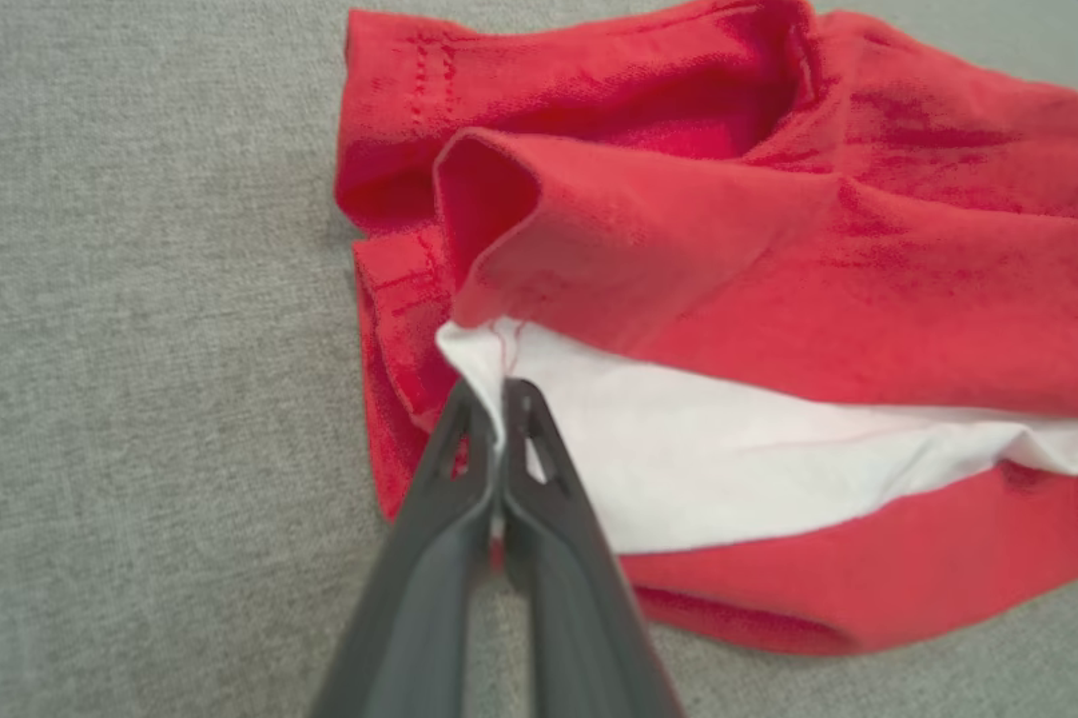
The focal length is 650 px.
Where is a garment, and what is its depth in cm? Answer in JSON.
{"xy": [913, 330], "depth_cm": 14.4}
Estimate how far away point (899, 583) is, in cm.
12.6
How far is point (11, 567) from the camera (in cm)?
9.2
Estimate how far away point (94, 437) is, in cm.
10.3
